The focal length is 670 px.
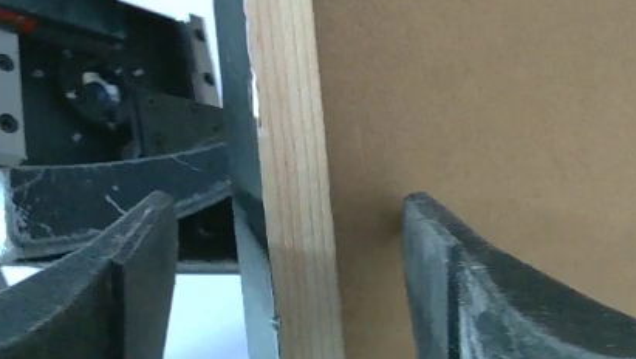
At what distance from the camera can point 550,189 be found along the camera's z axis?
163mm

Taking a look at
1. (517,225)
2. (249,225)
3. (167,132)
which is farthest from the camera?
(167,132)

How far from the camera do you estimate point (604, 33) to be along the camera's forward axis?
169 millimetres

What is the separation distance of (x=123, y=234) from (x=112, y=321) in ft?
0.069

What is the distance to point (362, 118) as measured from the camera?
14.5 cm

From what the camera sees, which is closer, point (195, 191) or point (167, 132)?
point (195, 191)

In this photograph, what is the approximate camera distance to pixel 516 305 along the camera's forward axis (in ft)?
0.280

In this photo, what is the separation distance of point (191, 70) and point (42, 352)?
0.187 meters

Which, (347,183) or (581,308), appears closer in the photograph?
(581,308)

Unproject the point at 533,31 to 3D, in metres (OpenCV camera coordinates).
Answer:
(0.052, -0.036, 0.161)

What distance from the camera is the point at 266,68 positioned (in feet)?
0.398

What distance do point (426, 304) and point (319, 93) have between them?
0.044 metres

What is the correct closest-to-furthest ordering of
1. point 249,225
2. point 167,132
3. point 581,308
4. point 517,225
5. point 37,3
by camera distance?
point 581,308
point 249,225
point 517,225
point 37,3
point 167,132

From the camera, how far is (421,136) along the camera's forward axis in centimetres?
15.0

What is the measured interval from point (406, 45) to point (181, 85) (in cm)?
11.8

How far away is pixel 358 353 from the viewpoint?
14.2 centimetres

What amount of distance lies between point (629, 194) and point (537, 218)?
2.9 cm

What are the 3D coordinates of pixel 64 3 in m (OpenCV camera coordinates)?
(-0.079, -0.055, 0.203)

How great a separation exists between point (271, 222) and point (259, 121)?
0.018 meters

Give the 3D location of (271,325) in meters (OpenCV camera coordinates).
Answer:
(-0.009, 0.027, 0.125)

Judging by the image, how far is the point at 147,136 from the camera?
211 mm

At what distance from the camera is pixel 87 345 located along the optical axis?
85 millimetres

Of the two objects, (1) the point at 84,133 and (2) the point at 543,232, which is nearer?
(2) the point at 543,232
